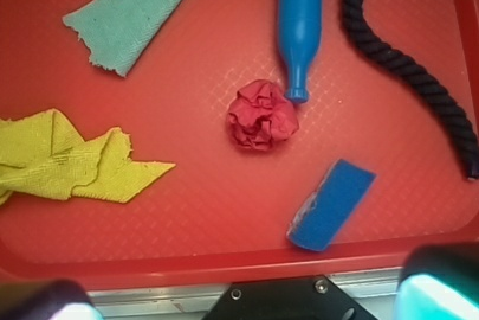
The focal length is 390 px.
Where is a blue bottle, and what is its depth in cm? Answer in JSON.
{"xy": [299, 17], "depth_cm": 27.2}
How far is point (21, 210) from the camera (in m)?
0.286
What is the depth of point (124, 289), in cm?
27.2
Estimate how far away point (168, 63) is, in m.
0.298
